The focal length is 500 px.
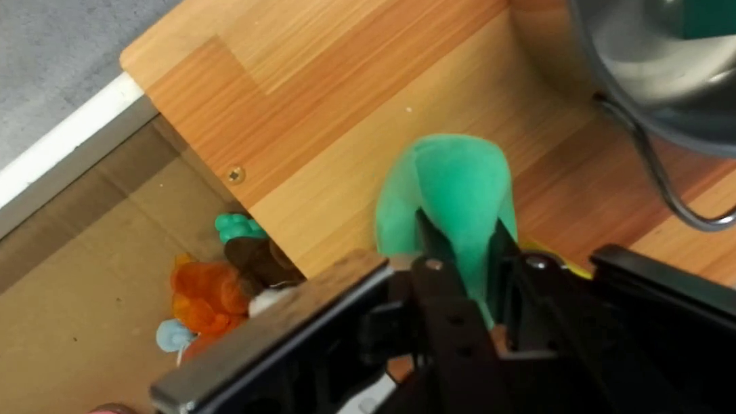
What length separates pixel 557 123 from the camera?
20.2cm

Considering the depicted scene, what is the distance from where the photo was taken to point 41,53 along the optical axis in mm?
705

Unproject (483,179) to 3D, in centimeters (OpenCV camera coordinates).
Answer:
(3.7, -0.9, 16.0)

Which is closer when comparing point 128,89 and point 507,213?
point 507,213

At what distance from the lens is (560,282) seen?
0.400 ft

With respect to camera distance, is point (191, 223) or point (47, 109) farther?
point (47, 109)

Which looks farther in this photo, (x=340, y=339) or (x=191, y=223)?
(x=191, y=223)

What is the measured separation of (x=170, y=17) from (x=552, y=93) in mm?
150

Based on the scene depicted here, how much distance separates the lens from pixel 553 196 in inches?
8.27

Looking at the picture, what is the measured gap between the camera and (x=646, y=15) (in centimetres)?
18.6

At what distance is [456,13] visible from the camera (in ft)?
0.623

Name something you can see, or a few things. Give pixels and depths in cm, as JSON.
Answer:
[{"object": "green plushie", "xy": [460, 176], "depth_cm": 16.0}]

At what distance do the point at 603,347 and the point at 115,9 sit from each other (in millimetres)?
779

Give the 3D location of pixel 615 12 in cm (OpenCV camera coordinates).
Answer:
(9.5, -7.5, 18.6)

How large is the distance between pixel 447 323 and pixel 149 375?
0.966 ft

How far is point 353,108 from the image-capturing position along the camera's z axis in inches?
7.75

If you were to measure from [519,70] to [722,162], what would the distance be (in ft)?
0.319

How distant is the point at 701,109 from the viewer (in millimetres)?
173
